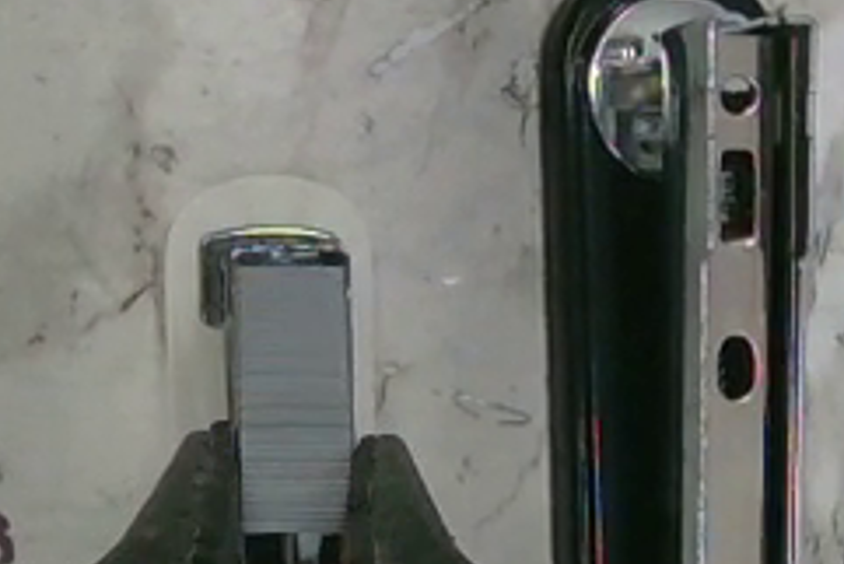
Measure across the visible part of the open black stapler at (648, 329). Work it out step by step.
Real size ≈ 3.8 cm
Endpoints: (547, 328), (799, 332)
Apparent size = sqrt((799 - 547)^2 + (332 - 328)^2) = 252 px
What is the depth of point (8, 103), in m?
0.197
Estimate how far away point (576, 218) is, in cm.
20.5
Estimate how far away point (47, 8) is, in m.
0.197
